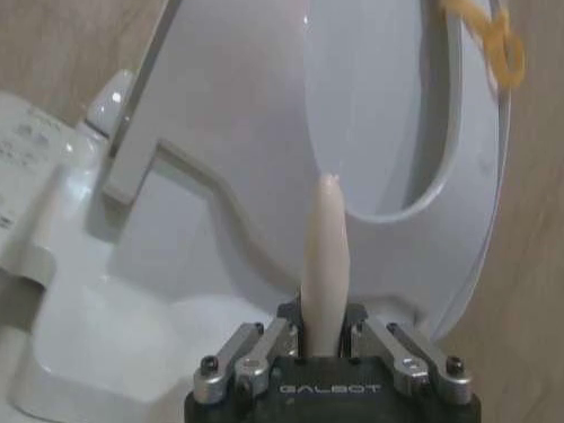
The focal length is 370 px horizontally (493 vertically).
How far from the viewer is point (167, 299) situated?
312 mm

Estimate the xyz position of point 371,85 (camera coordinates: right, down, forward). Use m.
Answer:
(0.105, -0.112, 0.420)

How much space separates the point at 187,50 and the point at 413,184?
29.1cm

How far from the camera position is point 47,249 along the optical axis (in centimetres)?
27.4

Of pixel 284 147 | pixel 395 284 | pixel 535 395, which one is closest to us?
pixel 284 147

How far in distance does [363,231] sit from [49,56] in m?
0.435

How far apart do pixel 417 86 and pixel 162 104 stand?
1.046ft

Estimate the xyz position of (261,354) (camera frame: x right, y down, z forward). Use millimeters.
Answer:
(-8, 39, 134)

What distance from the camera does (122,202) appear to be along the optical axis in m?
0.298

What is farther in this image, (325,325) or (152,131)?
(152,131)

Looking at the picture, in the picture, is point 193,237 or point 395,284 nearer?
point 193,237

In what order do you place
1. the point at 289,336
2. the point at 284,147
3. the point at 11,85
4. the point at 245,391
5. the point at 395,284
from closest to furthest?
the point at 245,391, the point at 289,336, the point at 284,147, the point at 395,284, the point at 11,85

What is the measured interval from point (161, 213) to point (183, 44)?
10.3 cm

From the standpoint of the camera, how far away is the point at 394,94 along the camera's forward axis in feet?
1.427

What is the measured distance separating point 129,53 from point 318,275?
471mm

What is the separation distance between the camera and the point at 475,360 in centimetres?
65.0

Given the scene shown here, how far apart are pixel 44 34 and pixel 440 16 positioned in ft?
1.641

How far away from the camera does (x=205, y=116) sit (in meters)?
0.281

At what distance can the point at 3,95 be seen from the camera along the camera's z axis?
13.37 inches

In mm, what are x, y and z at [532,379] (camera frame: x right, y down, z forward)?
(406, 205, 563)

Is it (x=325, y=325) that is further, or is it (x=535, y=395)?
(x=535, y=395)

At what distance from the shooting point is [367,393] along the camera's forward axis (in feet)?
0.396

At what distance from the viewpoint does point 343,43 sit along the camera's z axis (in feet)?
1.300
